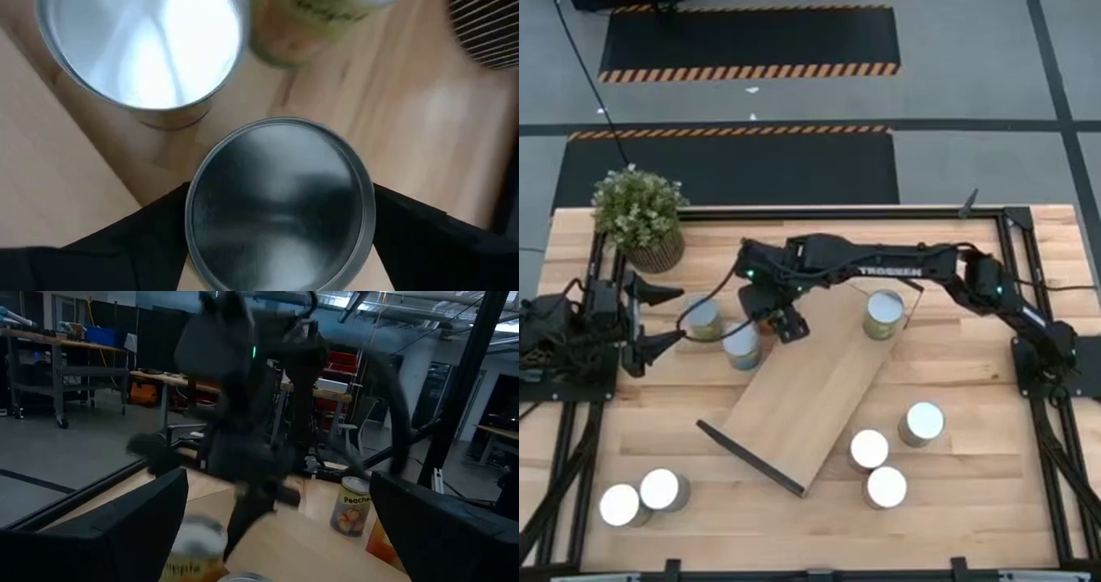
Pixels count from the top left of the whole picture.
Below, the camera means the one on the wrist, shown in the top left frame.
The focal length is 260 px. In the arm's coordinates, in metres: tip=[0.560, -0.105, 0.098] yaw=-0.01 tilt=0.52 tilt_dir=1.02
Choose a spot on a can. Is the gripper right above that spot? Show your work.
Can: pixel (281, 203)
Spot straight below the gripper: (282, 192)
Gap right in the image ≈ -0.007 m
Gap up in the image ≈ -0.002 m
Image right, in the arm's axes = (cos(yaw), sin(yaw)) = (cos(-0.01), sin(-0.01)) = (1.000, -0.010)
Image up, in the arm's axes = (-sin(yaw), cos(yaw)) = (0.010, 1.000)
Move = gap right · image right + gap up · image up = -0.007 · (1.000, -0.010) + (-0.002) · (0.010, 1.000) = (-0.007, -0.002) m
New position = tip + move = (0.560, -0.105) + (-0.007, -0.002) = (0.553, -0.107) m
Distance to move = √((-0.007)² + (-0.002)²) = 0.007 m
Lined up (within 0.02 m)? 0.007 < 0.02, so yes
